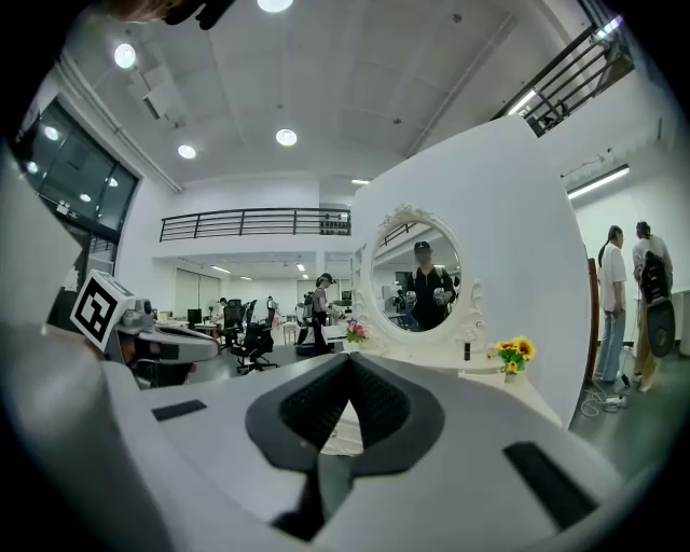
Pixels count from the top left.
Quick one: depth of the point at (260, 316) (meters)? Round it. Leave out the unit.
2.42
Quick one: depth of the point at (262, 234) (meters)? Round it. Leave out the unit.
4.04
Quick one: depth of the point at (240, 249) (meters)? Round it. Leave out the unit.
3.89
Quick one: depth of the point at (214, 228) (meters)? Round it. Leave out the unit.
3.76
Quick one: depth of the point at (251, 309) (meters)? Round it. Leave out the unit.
2.44
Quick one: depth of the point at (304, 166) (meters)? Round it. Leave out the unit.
4.45
